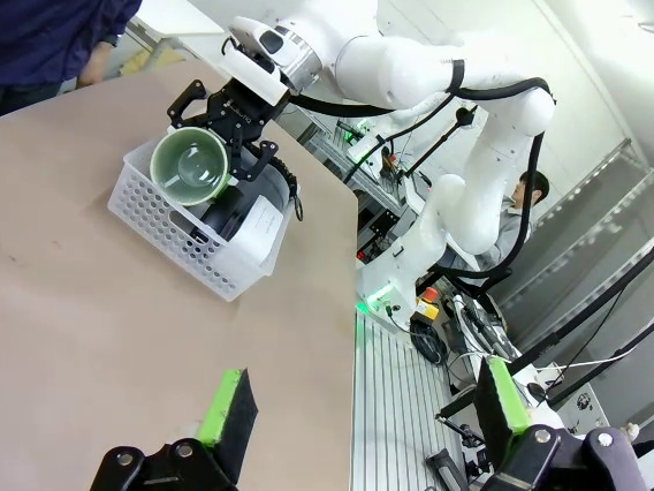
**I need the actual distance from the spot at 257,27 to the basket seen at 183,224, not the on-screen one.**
23.5 centimeters

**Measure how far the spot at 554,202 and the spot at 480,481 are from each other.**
348.5 centimeters

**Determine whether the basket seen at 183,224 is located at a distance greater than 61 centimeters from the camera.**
nope

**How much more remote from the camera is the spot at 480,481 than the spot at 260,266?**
36.3 centimeters

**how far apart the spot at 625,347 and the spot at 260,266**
141.6 centimeters

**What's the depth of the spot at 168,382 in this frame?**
36.4 centimeters

